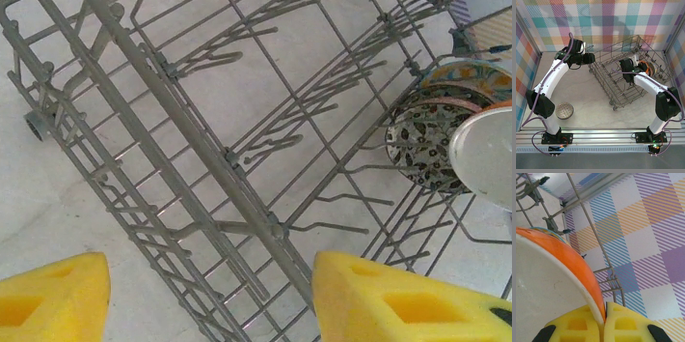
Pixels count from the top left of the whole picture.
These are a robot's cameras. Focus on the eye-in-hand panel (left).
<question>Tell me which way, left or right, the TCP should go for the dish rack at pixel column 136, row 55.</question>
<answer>left</answer>
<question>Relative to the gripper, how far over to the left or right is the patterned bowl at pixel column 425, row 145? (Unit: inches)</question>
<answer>right by 10.4 in</answer>
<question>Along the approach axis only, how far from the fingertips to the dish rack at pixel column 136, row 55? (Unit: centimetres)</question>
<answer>4.7 cm</answer>
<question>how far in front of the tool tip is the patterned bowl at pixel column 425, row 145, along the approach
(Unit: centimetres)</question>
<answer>33.1 cm</answer>
